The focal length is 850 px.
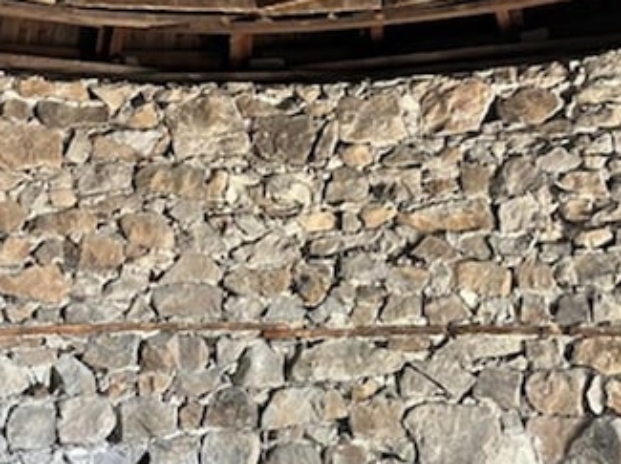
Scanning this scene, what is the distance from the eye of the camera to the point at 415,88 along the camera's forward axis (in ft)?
12.1

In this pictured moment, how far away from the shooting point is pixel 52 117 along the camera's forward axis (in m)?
3.47

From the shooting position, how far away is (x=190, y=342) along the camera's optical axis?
12.1ft

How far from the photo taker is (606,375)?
3.41 m

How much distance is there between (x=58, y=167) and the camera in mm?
3479

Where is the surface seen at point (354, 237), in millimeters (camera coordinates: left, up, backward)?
(-182, -24, -3724)

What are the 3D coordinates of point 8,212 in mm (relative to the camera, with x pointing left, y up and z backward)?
(1223, 78, -3346)

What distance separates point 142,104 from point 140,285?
79cm

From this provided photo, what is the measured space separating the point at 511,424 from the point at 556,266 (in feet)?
2.17

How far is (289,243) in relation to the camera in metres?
3.74

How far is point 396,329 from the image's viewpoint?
145 inches

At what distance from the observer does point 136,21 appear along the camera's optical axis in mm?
3369

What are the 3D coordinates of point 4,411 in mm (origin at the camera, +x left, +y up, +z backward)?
(1227, -724, -3321)

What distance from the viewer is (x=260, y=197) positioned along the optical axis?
374 cm

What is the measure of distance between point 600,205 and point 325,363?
4.16ft

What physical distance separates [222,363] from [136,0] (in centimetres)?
158

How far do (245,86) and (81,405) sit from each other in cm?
155

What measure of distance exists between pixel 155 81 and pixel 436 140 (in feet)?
4.12
